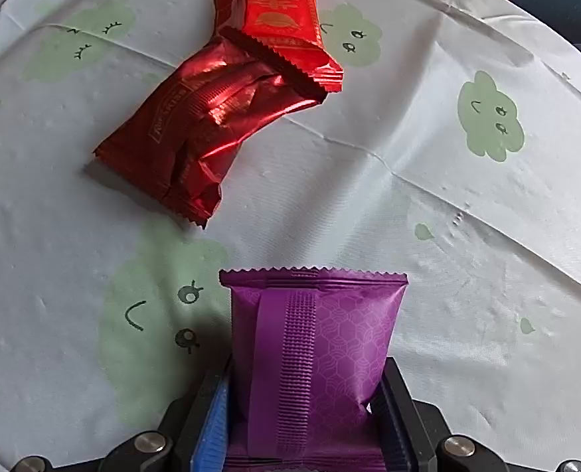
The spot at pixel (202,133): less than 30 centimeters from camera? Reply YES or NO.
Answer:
YES
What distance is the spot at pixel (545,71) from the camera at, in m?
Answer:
0.233 meters
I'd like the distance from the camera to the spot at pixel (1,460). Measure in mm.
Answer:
89 millimeters
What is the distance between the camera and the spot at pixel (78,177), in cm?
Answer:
13.6 centimeters
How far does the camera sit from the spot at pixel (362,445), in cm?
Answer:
9.2 centimeters
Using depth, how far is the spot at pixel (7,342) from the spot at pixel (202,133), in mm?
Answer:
94 millimeters
